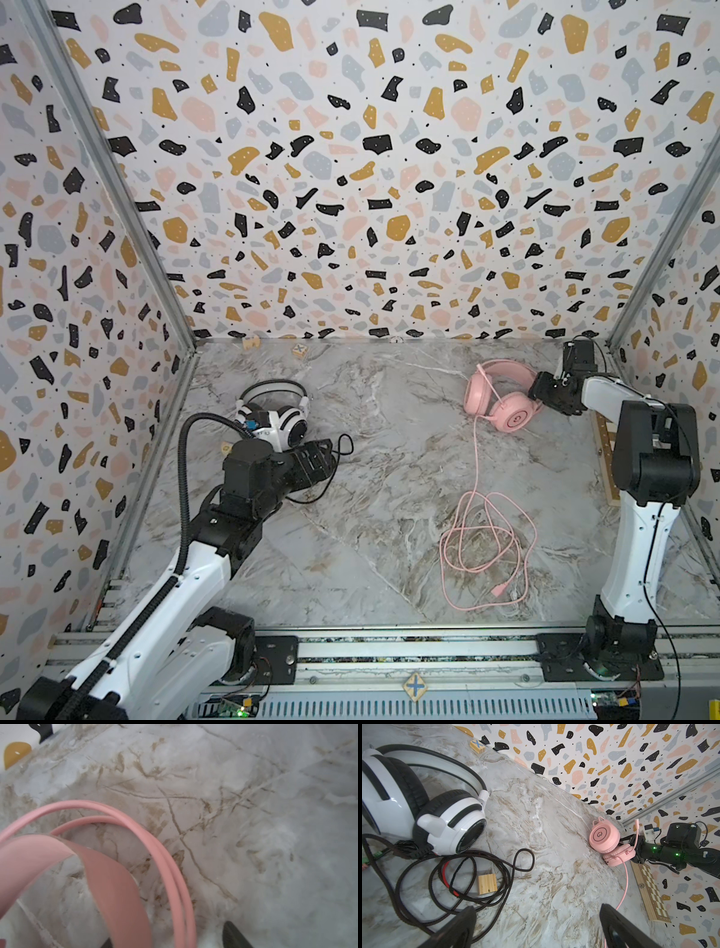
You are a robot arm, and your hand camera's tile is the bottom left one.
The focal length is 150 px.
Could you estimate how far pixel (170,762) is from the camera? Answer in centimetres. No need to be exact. about 13 centimetres
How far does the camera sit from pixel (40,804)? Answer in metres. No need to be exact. about 0.16 metres
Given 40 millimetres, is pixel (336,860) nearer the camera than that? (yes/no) no
